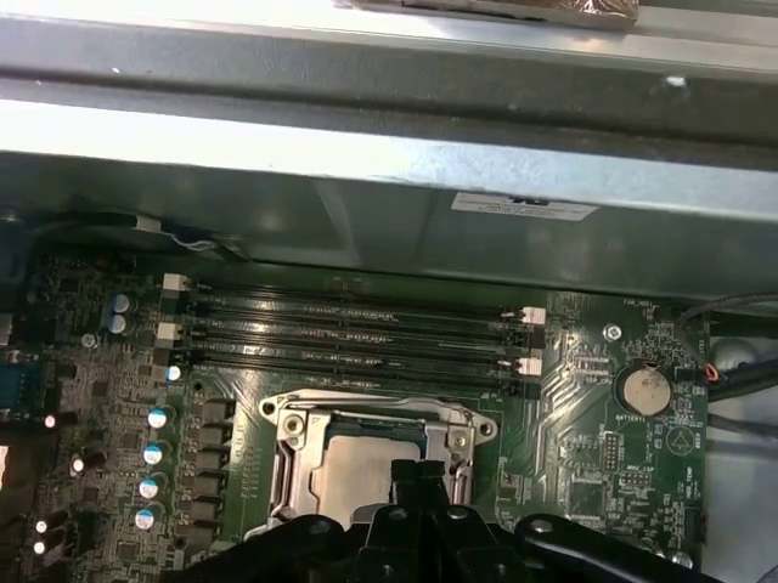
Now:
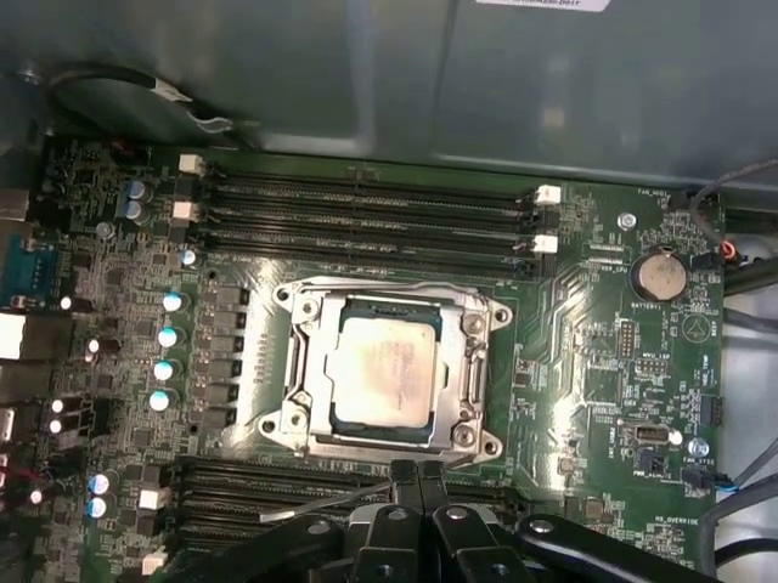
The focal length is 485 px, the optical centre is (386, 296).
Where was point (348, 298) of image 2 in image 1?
[333, 413]
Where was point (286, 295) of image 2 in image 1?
[271, 409]
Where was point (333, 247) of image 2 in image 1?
[319, 359]
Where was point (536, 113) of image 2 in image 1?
[519, 256]
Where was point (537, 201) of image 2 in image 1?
[522, 320]
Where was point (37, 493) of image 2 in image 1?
out of view
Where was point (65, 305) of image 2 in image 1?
[49, 423]
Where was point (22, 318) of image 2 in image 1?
[6, 448]
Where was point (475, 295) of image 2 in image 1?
[460, 411]
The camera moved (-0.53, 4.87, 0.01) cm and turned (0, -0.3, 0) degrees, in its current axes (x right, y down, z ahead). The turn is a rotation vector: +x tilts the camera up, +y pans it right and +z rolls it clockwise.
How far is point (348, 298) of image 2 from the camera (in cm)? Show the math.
Same point in image 1: (333, 413)
Lens distortion: small
Corrected for the turn = (333, 413) rotated by (0, 0.3, 0) degrees = (336, 413)
Shift in y = 413 − 298 = 115 px
Pixels from centre = 413 − 296 = 117 px
Depth = (focal length × move down − pixels from centre × move ahead) / shift = (485 × 4.87 − 117 × 0.01) / 115 = (2361.95 − 1.17) / 115 = 2360.78 / 115 = 20.5 cm
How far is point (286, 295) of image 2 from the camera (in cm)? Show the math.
Same point in image 1: (271, 409)
Lens distortion: small
Corrected for the turn = (271, 409) rotated by (0, 0.3, 0) degrees = (274, 409)
Shift in y = 409 − 295 = 114 px
Pixels from centre = 409 − 296 = 113 px
Depth = (focal length × move down − pixels from centre × move ahead) / shift = (485 × 4.87 − 113 × 0.01) / 114 = (2361.95 − 1.13) / 114 = 2360.82 / 114 = 20.7 cm
